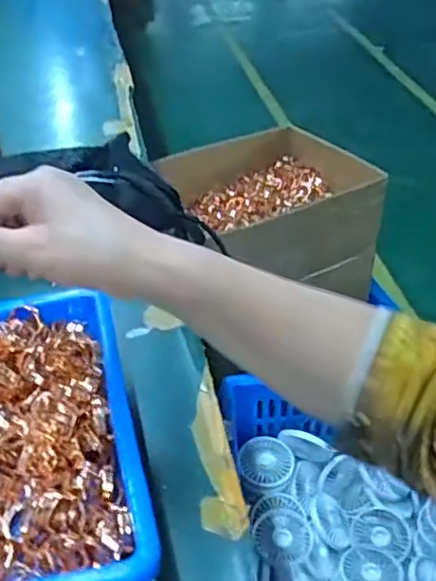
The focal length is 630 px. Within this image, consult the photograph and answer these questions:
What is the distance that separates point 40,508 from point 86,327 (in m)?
0.150

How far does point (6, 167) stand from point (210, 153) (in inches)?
22.79

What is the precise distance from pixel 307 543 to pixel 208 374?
20.71 inches

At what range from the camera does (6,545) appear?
0.369 metres

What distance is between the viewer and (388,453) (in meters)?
0.396

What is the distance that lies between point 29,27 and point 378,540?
1360mm

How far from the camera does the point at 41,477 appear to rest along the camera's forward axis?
39.1 cm

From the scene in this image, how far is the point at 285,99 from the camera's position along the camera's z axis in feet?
8.039

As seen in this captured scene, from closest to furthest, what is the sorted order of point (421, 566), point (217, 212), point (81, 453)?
point (81, 453) → point (421, 566) → point (217, 212)

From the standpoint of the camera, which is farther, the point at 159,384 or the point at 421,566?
the point at 421,566

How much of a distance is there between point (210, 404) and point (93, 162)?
0.295 m

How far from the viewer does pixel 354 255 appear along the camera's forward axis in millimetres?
1064

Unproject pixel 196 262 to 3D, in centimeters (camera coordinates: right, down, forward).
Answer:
(-1.2, -1.5, 36.0)

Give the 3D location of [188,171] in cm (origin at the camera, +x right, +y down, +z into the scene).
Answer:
(-5.5, -21.1, 116.4)

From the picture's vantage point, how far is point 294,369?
37.6 centimetres

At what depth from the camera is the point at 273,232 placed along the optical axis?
102.8 cm

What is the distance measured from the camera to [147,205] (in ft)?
2.095

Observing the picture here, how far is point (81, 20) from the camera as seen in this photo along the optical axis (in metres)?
1.537

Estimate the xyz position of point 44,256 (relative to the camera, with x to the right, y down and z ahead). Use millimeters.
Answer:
(-97, -18, 353)

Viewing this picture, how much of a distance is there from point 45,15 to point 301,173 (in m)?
0.802

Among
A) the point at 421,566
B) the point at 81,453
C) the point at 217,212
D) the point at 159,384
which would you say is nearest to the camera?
the point at 81,453

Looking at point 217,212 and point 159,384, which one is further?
point 217,212
